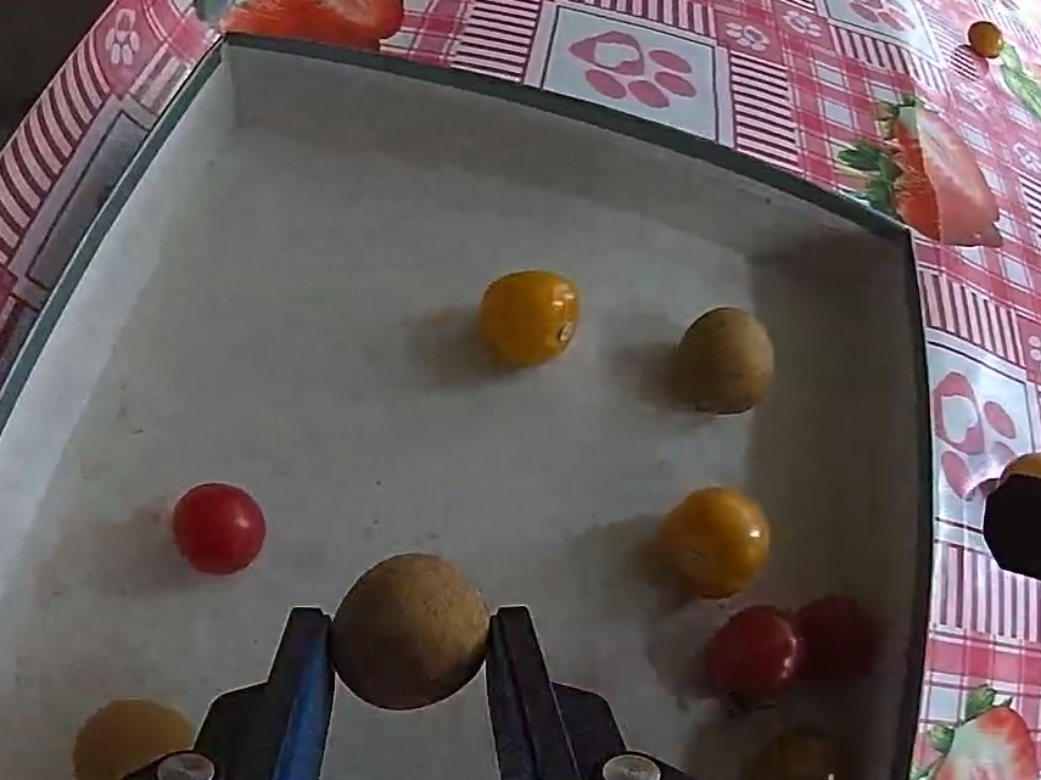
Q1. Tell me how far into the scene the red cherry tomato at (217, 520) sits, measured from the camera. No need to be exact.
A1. Approx. 15 cm

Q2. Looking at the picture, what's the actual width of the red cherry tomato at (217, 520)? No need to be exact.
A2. Approx. 2 cm

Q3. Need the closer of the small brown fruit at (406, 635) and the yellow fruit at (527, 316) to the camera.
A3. The small brown fruit

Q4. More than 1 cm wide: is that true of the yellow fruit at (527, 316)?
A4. Yes

